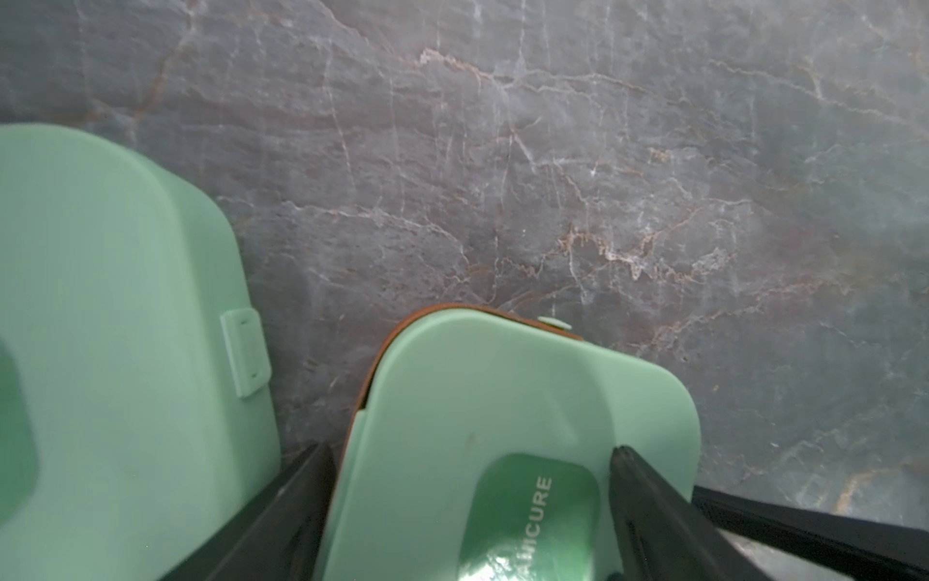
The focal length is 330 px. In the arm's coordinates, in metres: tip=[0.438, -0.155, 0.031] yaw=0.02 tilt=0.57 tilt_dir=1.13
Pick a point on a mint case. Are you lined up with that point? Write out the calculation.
Mint case: pixel (502, 392)
Spot straight below the gripper: (468, 466)
Gap right in the picture: about 0.007 m
Gap up in the picture: about 0.022 m
Picture right, in the arm's axes = (cos(yaw), sin(yaw)) = (cos(0.02), sin(0.02)) = (1.000, 0.020)
Picture up, in the arm's axes = (-sin(yaw), cos(yaw)) = (-0.020, 1.000)
Move = gap right * picture right + gap up * picture up = 0.007 * (1.000, 0.020) + 0.022 * (-0.020, 1.000) = (0.007, 0.022) m
Goal = tip + move = (0.438, -0.155) + (0.007, 0.022) = (0.445, -0.133) m
Distance to move = sqrt(0.007^2 + 0.022^2) = 0.023 m
Lined up (within 0.02 m)? 0.023 >= 0.02, so no
